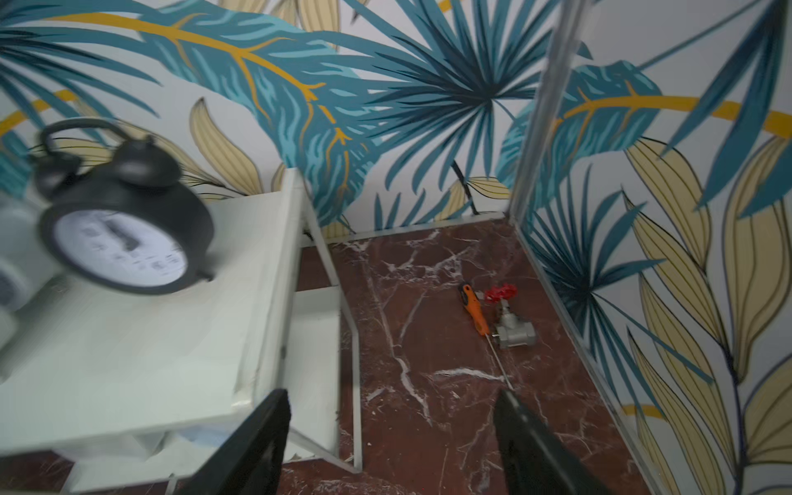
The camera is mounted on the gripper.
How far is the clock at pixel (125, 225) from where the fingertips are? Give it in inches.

About 8.3 inches.

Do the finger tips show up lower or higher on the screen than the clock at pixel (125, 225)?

Lower.

